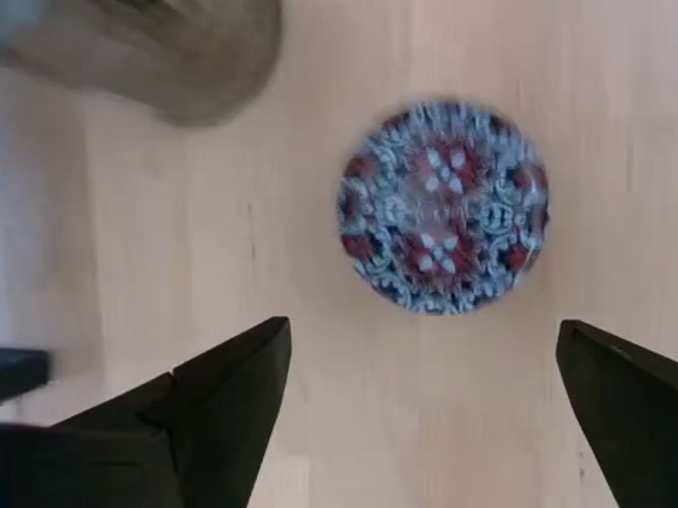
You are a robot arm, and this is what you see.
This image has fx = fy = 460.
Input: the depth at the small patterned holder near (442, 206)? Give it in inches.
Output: 5.0 inches.
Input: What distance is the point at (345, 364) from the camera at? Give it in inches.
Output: 7.2 inches.
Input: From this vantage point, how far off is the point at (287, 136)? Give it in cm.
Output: 18.3 centimetres.
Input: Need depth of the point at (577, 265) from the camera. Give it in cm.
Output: 15.8 centimetres.
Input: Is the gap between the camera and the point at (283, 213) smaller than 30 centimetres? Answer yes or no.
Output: Yes.
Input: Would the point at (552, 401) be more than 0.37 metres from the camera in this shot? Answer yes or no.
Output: No.
